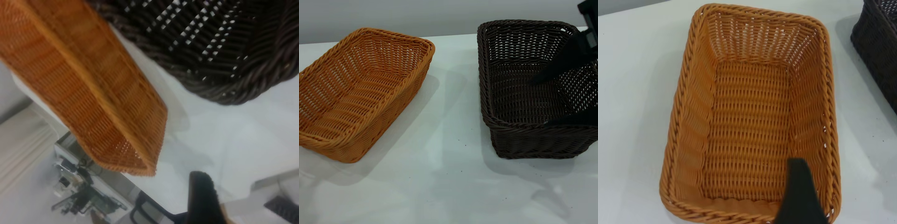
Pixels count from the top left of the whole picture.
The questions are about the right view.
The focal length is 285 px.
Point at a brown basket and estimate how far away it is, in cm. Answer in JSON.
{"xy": [752, 117], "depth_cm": 43.3}
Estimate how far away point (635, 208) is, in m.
0.374
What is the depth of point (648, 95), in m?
0.441
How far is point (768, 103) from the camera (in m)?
0.448
